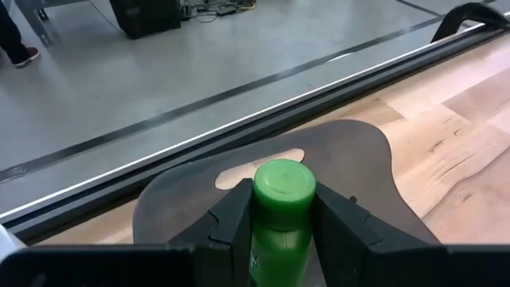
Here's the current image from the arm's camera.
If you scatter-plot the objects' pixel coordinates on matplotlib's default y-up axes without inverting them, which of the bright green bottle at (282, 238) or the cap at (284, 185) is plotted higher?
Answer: the bright green bottle
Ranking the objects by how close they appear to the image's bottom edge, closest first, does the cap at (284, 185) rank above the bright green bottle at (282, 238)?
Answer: no
